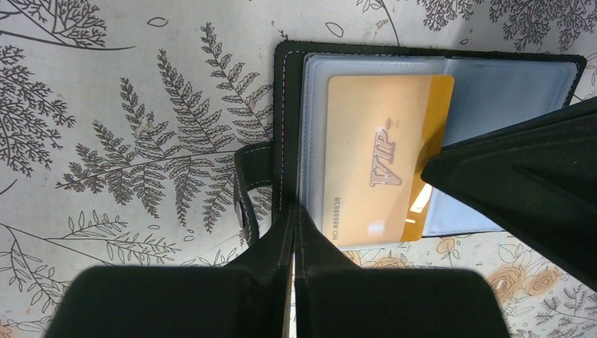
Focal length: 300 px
Question: Does the camera see the point at (441, 129) from a shorter distance than the point at (209, 30)? Yes or no?
Answer: No

Question: Of the point at (285, 17) and the point at (465, 87), which sits deeper in the scene?
Answer: point at (465, 87)

Question: Guess how far the point at (51, 51) is from the lens. Answer in centimeters.
Answer: 10.4

Question: Camera distance of the point at (581, 227)? Answer in centimeters.
Answer: 10.4

Question: I'd like the distance from the camera to the point at (124, 89). Answer in centimeters.
Answer: 11.4

